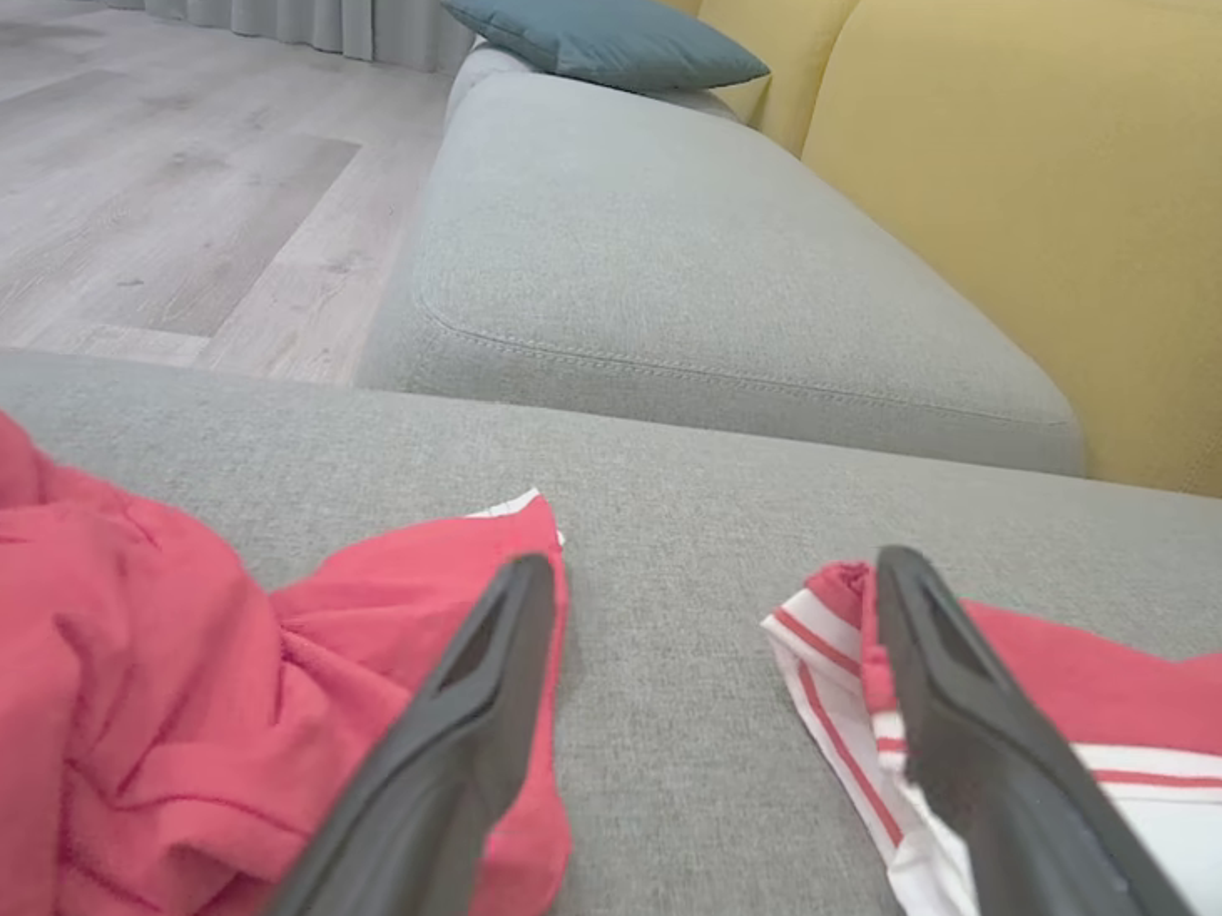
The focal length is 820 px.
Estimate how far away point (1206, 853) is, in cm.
18.2
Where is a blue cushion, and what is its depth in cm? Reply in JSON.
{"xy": [600, 37], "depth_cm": 143.0}
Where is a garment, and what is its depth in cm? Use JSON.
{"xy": [7, 739], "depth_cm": 12.1}
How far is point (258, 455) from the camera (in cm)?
28.9
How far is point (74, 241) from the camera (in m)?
1.22
